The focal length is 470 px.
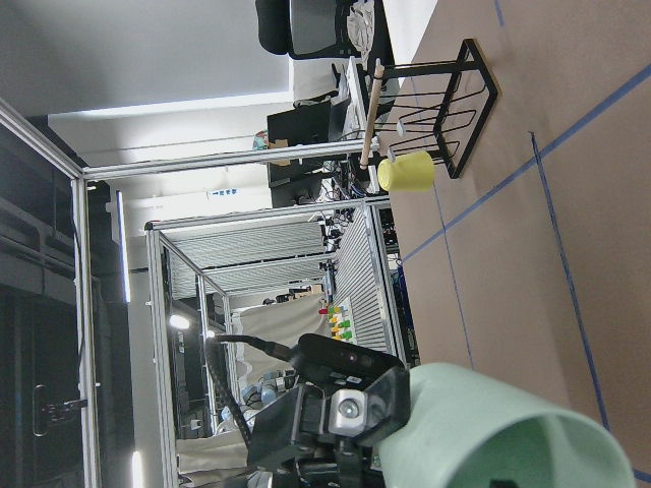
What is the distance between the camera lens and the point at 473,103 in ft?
2.630

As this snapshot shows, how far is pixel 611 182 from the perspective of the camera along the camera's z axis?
511 mm

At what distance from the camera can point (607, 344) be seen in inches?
21.85

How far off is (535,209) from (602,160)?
154 mm

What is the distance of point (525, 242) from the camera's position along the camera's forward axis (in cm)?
70.8

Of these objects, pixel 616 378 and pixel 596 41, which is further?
pixel 616 378

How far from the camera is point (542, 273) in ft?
2.207

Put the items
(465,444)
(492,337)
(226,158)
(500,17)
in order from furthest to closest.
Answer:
1. (226,158)
2. (492,337)
3. (500,17)
4. (465,444)

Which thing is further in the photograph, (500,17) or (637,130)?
(500,17)

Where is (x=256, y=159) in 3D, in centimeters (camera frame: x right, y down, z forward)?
(-21.4, -25.5, 143.8)

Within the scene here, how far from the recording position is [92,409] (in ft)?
4.110

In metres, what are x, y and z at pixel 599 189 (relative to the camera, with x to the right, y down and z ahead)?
(0.309, -0.060, 0.532)

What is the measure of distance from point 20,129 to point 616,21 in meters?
1.185

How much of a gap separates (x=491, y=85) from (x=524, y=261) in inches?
10.91

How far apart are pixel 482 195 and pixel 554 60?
285mm

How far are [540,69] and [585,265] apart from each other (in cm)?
25.8

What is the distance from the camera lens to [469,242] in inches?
36.00

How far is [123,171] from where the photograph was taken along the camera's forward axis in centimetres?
139.9

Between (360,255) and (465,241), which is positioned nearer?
(465,241)

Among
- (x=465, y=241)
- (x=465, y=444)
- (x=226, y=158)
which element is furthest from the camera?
(x=226, y=158)

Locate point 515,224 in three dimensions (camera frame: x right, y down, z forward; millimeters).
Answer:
(291, -28, 728)

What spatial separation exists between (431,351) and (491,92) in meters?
0.744

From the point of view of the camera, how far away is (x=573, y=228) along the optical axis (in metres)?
0.590
